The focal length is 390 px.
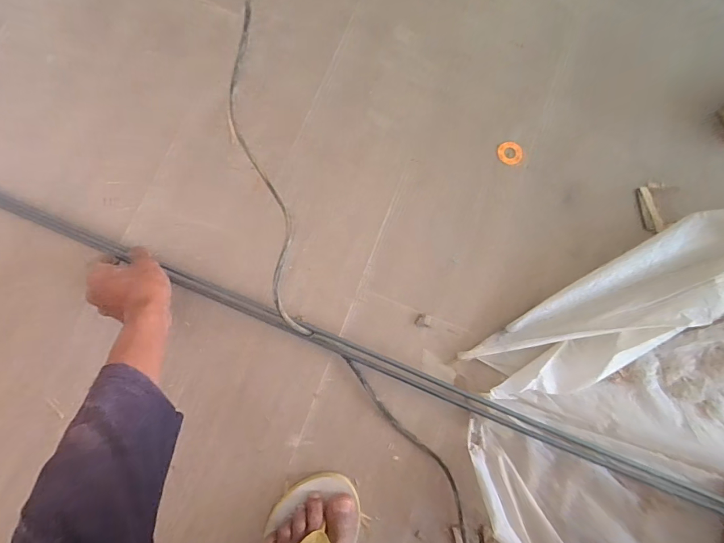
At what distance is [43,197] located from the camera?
50.6 cm

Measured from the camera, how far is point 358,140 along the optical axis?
0.524 meters

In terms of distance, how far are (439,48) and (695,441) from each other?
59.3cm

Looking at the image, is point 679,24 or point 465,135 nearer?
point 465,135

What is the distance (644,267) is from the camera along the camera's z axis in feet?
1.503

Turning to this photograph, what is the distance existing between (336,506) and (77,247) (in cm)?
43.7

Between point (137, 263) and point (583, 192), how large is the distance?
1.788 feet

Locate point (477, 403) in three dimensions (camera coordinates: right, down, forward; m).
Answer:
(0.130, 0.149, 0.442)

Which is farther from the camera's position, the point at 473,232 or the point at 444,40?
the point at 444,40

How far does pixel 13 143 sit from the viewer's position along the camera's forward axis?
0.533 metres

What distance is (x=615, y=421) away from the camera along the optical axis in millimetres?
456

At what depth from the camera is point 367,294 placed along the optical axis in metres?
0.483

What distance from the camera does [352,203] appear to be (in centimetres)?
51.0

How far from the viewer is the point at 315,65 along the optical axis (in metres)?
0.547

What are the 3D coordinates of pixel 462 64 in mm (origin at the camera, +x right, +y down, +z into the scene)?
(141, -291, 550)

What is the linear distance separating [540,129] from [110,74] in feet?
1.991

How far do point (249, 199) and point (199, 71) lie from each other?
0.203 metres

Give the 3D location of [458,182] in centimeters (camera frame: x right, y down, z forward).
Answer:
(12.6, -11.7, 51.3)

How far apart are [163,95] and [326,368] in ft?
1.435

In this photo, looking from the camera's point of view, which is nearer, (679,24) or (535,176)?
(535,176)

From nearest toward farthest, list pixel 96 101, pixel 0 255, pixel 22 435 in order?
pixel 22 435, pixel 0 255, pixel 96 101

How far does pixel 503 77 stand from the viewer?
531 millimetres

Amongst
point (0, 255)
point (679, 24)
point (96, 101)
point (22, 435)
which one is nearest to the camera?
point (22, 435)
